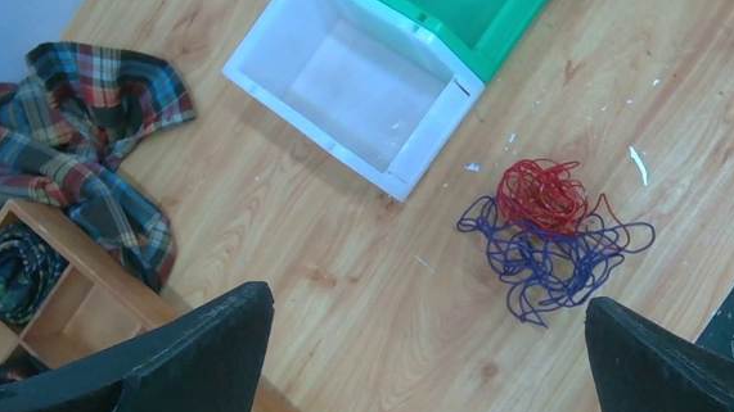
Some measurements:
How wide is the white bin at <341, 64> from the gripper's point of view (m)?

approximately 0.119 meters

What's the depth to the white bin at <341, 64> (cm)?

approximately 52.4 centimeters

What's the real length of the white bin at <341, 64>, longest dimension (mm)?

approximately 186 millimeters

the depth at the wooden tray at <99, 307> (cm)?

approximately 52.1 centimeters

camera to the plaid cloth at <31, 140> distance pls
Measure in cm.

approximately 53.8 centimeters

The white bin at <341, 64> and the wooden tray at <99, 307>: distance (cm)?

approximately 32.4 centimeters

